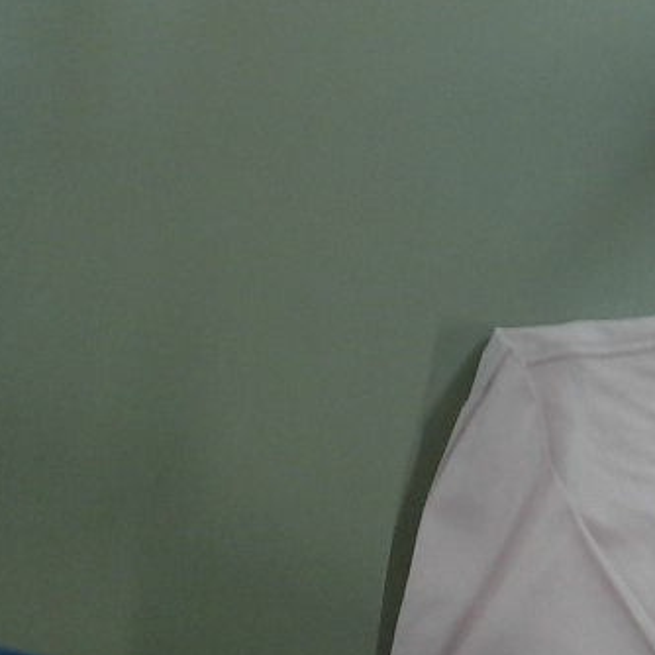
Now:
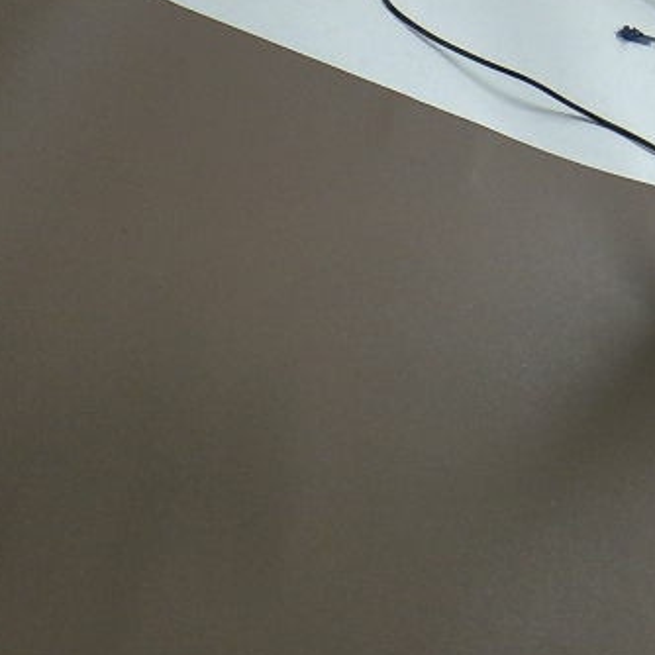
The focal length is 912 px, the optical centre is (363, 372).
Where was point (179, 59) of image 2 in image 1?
out of view
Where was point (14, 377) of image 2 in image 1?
[200, 104]
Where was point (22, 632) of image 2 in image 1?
[240, 280]
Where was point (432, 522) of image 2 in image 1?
[543, 199]
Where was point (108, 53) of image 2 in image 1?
out of view
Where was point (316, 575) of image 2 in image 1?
[455, 239]
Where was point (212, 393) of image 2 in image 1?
[355, 110]
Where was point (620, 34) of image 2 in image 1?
out of view
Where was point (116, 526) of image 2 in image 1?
[296, 207]
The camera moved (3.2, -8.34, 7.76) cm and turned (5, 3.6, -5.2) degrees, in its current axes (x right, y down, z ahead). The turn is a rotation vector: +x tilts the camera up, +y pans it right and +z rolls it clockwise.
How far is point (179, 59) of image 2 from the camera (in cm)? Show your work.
Match in image 1: out of view, so can't triangulate
Estimated depth ≈ 37.0 cm
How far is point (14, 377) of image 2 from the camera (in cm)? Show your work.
Match in image 1: (200, 104)
Lens distortion: small
Without the rotation = (200, 104) rotated by (-5, -3.6, 5.2) degrees = (166, 170)
Parallax in y = 170 − 377 = -207 px
Pixels from centre = 170 − 372 = -202 px
Depth = (focal length × move down − pixels from centre × move ahead) / parallax = (912 × (-8.34) − (-202) × 7.76) / (-207) = (-7606.08 − (-1567.52)) / (-207) = -6038.56 / (-207) = 29.2 cm
